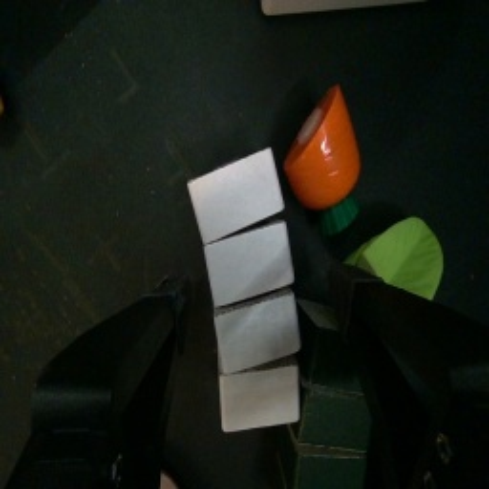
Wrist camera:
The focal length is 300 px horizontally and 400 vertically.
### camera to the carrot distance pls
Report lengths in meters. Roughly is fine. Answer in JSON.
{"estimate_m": 0.14}

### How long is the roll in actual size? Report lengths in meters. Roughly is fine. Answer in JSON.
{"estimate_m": 0.04}

